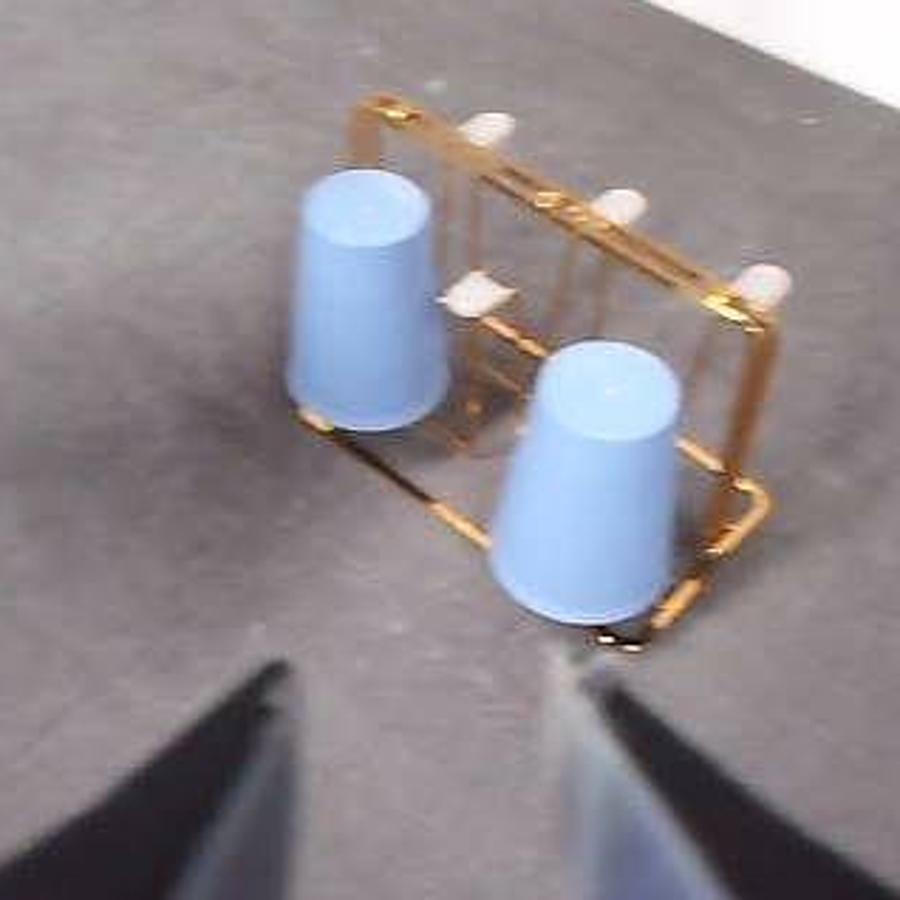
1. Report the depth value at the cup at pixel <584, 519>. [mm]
515 mm
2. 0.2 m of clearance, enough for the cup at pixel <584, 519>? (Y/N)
Y
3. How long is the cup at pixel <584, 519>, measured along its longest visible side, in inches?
4.9 in
